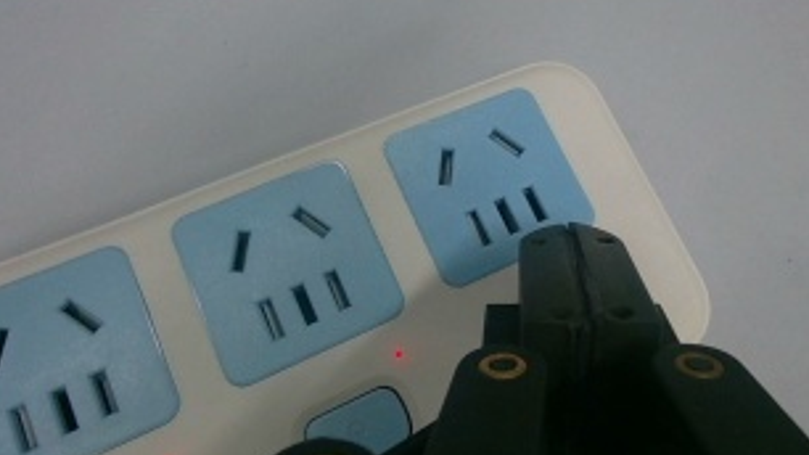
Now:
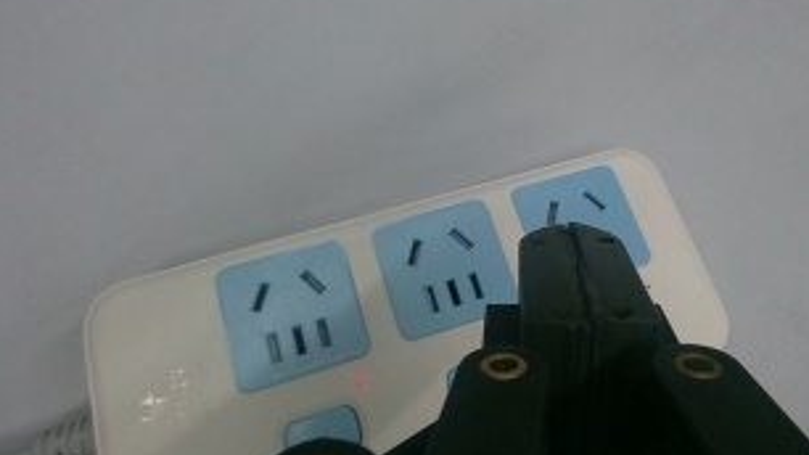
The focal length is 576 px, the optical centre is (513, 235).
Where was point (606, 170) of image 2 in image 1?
[522, 95]
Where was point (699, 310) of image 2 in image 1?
[671, 283]
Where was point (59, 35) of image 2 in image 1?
out of view
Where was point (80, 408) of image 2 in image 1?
out of view
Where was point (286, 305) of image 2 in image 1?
[39, 358]
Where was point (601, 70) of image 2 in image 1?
out of view
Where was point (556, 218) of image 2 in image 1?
[453, 174]
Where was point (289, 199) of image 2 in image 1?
[84, 182]
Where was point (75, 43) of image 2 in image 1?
out of view
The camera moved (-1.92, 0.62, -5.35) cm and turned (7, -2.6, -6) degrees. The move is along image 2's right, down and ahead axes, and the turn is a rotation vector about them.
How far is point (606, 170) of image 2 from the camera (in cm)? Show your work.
Same point in image 1: (522, 95)
Lens distortion: small
Without the rotation = (522, 95) rotated by (-7, 2.6, 6) degrees = (558, 170)
Shift in x = 558 − 606 = -48 px
Pixels from centre = 558 − 513 = 45 px
Depth = (focal length × move right − pixels from centre × move ahead) / shift = (576 × (-1.92) − 45 × (-5.35)) / (-48) = (-1105.92 − (-240.75)) / (-48) = -865.17 / (-48) = 18.0 cm
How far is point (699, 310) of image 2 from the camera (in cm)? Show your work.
Same point in image 1: (671, 283)
Lens distortion: small
Without the rotation = (671, 283) rotated by (-7, 2.6, 6) degrees = (693, 374)
Shift in y = 374 − 310 = 64 px
Pixels from centre = 374 − 235 = 139 px
Depth = (focal length × move down − pixels from centre × move ahead) / shift = (576 × 0.62 − 139 × (-5.35)) / 64 = (357.12 − (-743.65)) / 64 = 1100.77 / 64 = 17.2 cm
